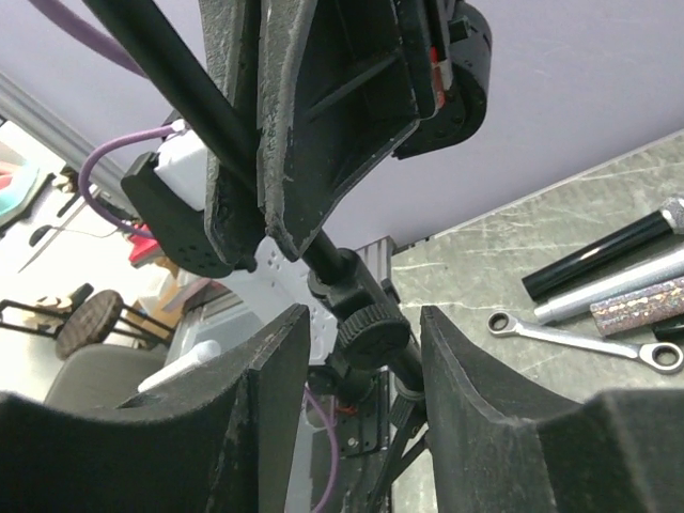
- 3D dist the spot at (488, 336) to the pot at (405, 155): Not found.
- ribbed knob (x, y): (375, 333)
